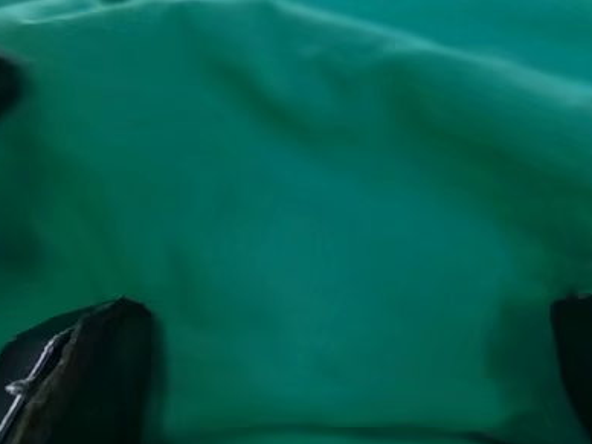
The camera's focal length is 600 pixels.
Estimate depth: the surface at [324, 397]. Somewhere near 8.7 centimeters.
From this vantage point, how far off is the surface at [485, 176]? I'd estimate 9.3 centimeters.
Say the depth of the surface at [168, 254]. The surface at [168, 254] sits about 9.7 centimeters away.
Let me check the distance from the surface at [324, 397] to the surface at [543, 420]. That's roughly 3.3 centimeters.
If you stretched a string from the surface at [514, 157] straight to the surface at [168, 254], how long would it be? That's roughly 5.6 centimeters.
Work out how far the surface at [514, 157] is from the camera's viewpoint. It's 9.1 centimeters away.
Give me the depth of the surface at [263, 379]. It's roughly 8.9 centimeters from the lens.
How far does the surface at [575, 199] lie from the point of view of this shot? Maybe 9.0 centimeters.
